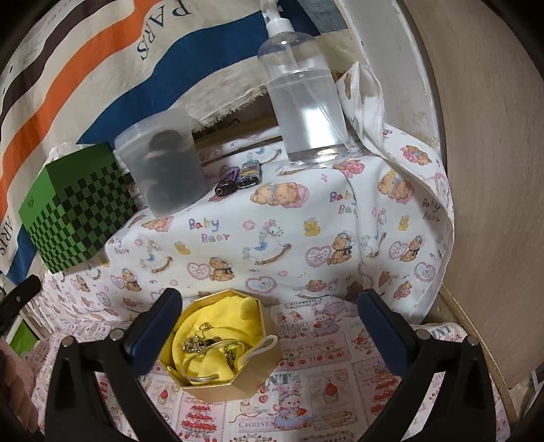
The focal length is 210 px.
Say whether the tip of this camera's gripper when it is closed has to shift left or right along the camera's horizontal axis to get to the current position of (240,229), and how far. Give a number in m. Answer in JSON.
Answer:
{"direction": "left", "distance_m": 0.028}

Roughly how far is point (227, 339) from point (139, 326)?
5.81 inches

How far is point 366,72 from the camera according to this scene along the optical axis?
0.145 m

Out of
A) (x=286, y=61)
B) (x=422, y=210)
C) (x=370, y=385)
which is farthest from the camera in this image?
(x=422, y=210)

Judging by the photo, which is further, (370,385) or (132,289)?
(132,289)

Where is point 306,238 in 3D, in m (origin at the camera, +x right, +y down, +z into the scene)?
(0.033, 0.009, 0.193)

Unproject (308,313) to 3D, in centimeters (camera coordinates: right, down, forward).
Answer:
(4.3, 9.5, 22.1)

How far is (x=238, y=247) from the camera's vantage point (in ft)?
0.631

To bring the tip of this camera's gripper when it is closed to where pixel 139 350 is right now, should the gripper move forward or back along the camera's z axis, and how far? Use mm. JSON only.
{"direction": "back", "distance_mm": 73}

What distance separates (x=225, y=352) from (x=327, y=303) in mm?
127

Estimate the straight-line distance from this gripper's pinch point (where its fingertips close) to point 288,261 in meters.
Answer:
0.075

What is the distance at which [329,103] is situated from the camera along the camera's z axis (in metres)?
0.173

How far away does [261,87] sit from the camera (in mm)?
197

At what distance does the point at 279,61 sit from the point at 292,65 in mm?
14

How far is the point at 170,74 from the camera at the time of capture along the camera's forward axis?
18.0 cm

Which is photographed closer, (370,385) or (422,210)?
(370,385)

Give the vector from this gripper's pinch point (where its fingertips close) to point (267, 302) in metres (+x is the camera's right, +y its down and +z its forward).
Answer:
(-0.005, 0.051, 0.110)

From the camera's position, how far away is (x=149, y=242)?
0.654 ft

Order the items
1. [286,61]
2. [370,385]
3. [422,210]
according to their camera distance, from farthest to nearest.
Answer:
[422,210]
[286,61]
[370,385]

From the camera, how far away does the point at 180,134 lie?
182mm

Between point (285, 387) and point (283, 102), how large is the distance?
0.272 meters

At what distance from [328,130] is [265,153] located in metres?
0.096

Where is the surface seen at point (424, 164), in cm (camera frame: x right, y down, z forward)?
(14.4, -6.1, 14.9)

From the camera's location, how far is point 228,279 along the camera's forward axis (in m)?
0.225

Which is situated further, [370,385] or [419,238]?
[419,238]

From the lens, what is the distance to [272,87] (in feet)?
0.588

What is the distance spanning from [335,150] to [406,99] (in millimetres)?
114
